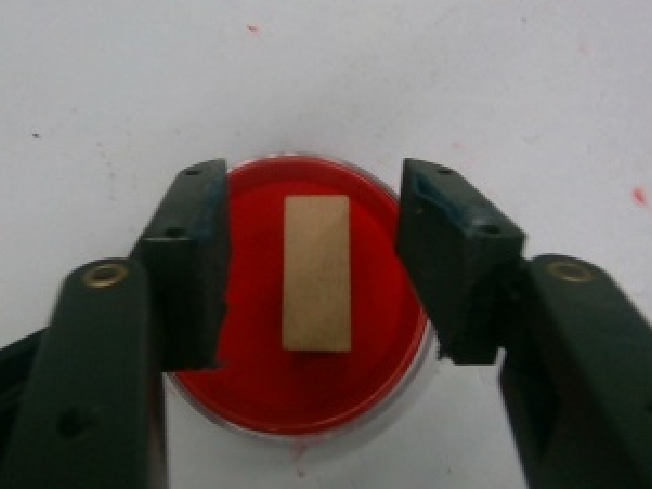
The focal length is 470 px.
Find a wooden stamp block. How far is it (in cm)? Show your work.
Pixel: (319, 273)
Endpoints: (284, 273), (349, 273)
Size in the image = 349 - 284 = 65 px
Physical size: about 1.6 cm
Distance = focal length * physical size / size in the image = 470 * 1.6 / 65 = 11.6 cm
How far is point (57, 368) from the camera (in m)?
0.057
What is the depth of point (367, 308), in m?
0.125
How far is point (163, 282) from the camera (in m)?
0.078
